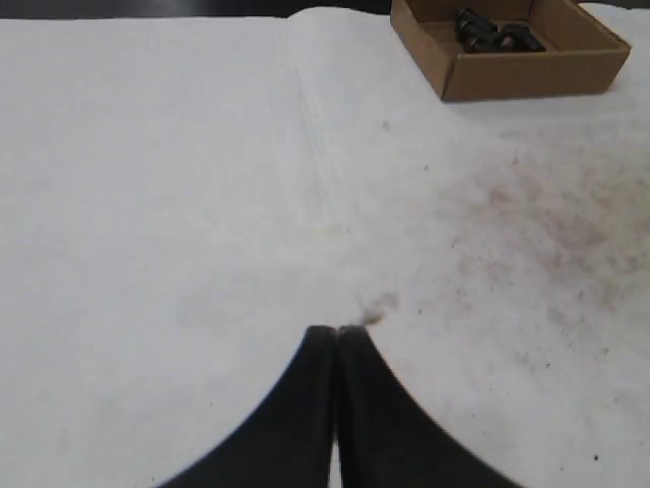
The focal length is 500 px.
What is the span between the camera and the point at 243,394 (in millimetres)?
216

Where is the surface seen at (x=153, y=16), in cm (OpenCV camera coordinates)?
(-16.2, -19.3, 47.7)

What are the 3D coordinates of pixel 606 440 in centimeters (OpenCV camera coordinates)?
(11.9, 9.2, 21.4)

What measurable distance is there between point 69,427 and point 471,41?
0.42 metres

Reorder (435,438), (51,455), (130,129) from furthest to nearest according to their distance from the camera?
(130,129), (51,455), (435,438)

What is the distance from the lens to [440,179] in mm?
332

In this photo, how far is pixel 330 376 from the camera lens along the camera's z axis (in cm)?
9.2

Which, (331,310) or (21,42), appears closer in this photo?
(331,310)

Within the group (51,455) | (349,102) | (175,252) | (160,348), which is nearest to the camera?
(51,455)

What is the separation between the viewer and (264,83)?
401 mm

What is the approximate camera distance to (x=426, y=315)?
252 millimetres

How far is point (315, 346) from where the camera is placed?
102 mm

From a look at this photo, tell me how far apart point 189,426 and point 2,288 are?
0.396ft

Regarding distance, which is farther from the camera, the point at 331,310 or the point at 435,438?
the point at 331,310

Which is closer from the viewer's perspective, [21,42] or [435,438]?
[435,438]

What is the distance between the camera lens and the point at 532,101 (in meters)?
0.41

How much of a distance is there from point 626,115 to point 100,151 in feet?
1.31

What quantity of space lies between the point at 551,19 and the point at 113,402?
497mm

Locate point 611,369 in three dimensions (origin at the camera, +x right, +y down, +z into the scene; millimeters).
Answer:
(135, 69, 239)

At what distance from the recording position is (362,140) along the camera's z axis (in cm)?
35.6

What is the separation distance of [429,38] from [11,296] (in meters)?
0.34

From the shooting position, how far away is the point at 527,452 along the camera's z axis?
20.8 centimetres

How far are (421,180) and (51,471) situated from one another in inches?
9.77
